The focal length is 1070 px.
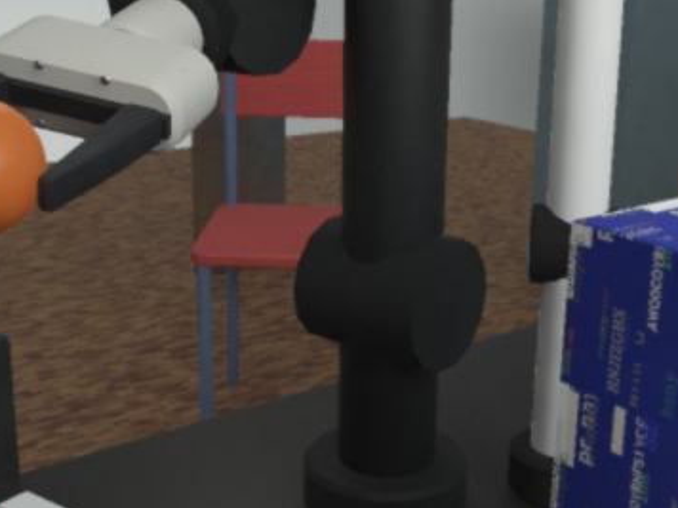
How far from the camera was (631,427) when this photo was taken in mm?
316

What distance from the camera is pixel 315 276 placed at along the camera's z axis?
69.1cm

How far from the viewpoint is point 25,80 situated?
1.708ft

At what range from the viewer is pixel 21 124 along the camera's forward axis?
43.8cm
